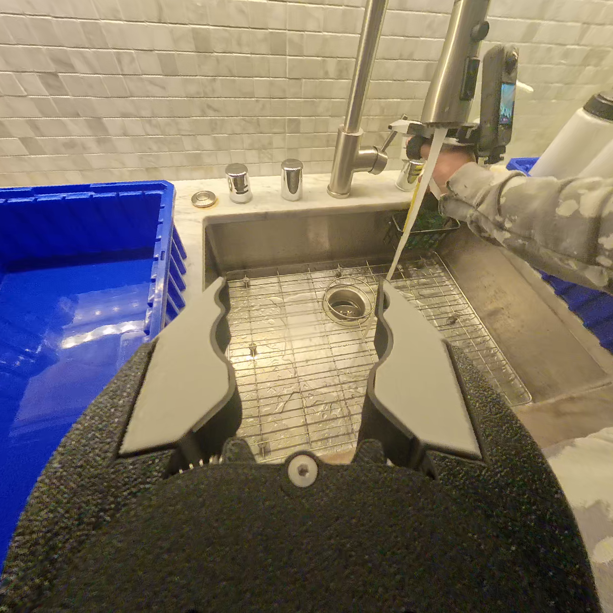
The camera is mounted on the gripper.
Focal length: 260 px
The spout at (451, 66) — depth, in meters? 0.225 meters.
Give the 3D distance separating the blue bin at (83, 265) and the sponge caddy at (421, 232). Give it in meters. 0.615 meters.
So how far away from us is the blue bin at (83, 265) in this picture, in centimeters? 39.1 centimeters.
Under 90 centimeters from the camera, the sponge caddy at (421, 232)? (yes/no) Yes.
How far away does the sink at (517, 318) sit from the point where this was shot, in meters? 0.504 meters.
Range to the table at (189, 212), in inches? 18.9 inches.
